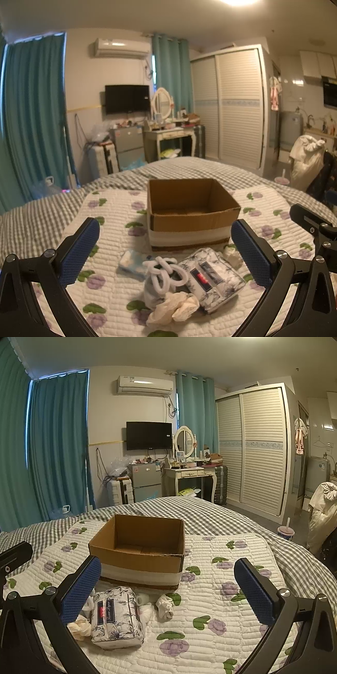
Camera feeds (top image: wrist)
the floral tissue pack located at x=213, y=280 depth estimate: 21.1 cm.
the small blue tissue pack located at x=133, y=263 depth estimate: 30.1 cm.
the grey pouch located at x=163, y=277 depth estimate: 21.0 cm.
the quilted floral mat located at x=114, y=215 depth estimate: 46.8 cm.
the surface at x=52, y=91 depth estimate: 153.4 cm.
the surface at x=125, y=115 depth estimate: 224.3 cm.
